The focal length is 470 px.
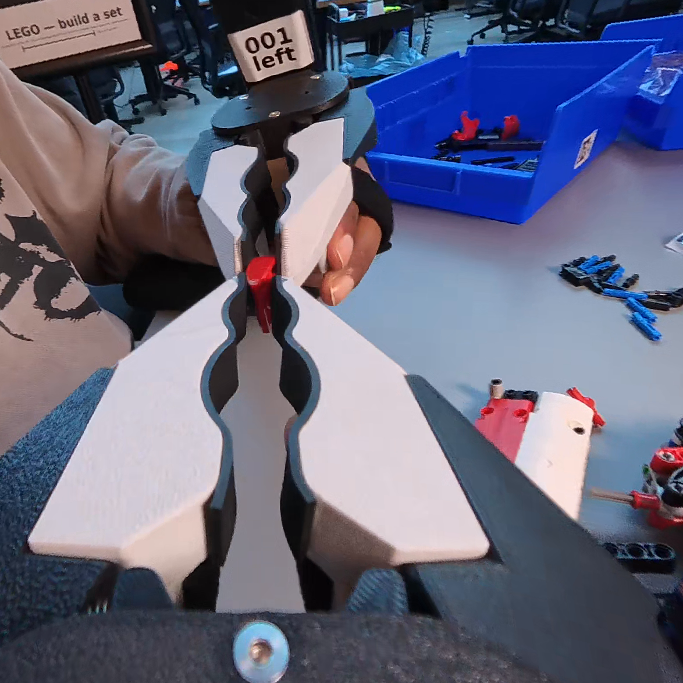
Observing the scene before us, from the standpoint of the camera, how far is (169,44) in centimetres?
372.2

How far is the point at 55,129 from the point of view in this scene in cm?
34.2

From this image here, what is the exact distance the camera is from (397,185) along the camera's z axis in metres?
0.494

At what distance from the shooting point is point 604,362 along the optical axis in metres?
0.312

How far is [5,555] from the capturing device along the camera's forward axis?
5.7 cm

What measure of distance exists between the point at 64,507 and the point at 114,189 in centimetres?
38.7

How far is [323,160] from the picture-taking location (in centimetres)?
18.8

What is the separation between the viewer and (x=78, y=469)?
0.069 meters

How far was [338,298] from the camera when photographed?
20.8 centimetres

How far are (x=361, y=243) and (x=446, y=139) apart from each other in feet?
1.689

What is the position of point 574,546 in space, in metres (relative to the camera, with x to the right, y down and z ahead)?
(0.031, 0.028, 0.071)

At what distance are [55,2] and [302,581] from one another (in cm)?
75.8

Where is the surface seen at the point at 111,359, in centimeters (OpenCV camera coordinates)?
(-16.0, 1.2, 30.1)

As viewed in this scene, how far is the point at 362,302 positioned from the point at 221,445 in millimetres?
301

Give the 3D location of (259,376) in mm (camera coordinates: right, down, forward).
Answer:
(-57, 22, 309)

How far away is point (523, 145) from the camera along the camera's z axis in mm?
605
